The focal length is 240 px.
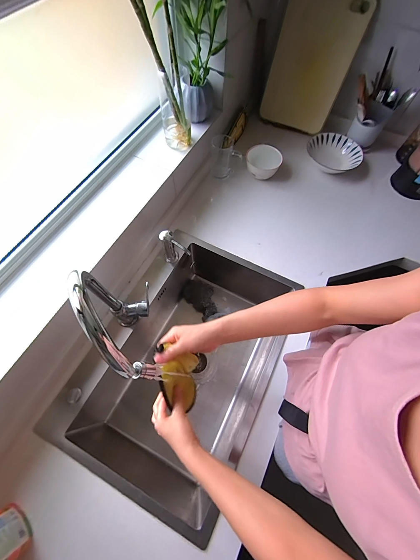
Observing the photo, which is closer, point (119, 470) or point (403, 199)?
point (119, 470)

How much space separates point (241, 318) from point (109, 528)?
0.515 metres

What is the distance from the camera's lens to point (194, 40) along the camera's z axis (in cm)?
66.2

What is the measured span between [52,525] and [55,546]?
3.5 cm

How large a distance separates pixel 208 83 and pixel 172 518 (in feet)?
3.720

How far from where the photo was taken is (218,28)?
0.707 meters

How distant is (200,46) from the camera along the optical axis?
0.701 meters

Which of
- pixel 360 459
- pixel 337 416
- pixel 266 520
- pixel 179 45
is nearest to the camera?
pixel 360 459

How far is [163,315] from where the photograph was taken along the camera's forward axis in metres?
0.814

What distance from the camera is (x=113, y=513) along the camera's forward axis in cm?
50.5

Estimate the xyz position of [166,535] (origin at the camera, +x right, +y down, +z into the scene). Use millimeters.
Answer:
(-88, 517, 486)

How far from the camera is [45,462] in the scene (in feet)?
1.755

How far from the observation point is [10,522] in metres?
0.455

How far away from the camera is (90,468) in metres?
0.528

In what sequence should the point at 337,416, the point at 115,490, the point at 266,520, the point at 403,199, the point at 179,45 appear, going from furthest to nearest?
1. the point at 403,199
2. the point at 179,45
3. the point at 115,490
4. the point at 266,520
5. the point at 337,416

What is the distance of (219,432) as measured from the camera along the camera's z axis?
750mm

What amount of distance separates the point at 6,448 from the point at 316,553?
0.620 metres

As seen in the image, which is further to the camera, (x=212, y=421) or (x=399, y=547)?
(x=212, y=421)

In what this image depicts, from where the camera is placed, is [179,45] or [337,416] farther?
[179,45]

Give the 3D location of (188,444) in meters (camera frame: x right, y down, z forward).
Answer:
(-0.041, 0.309, 0.451)

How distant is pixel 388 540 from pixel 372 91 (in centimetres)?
111.6

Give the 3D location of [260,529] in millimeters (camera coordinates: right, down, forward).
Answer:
(71, 351, 338)

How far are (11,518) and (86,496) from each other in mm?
129
